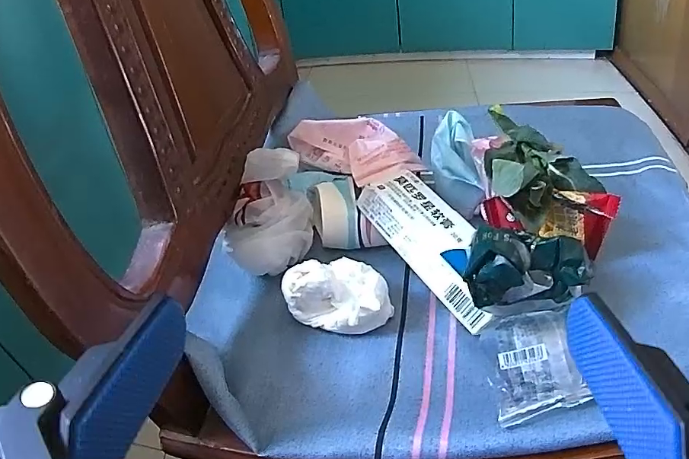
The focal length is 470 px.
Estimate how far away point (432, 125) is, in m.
0.504
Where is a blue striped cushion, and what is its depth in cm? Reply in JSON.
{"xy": [346, 393], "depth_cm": 26.8}
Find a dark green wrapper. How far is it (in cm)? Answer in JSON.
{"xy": [527, 268], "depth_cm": 25.9}
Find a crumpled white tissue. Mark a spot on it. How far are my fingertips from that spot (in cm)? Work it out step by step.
Where the fingertips would meet: at (372, 289), depth ≈ 13.1 cm
Crumpled white tissue: at (336, 294), depth ≈ 29.6 cm
Forward = object depth - fingertip depth = 29.6 - 13.1 = 16.5 cm
Right of the fingertips ≈ -2.3 cm
Down from the fingertips ≈ 4.8 cm
Distance = √(forward² + right² + down²) = √(16.5² + (-2.3)² + 4.8²) = 17.3 cm
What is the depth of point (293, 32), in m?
1.706
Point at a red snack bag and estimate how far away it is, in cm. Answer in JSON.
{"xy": [576, 215], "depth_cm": 30.1}
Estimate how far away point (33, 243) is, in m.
0.161
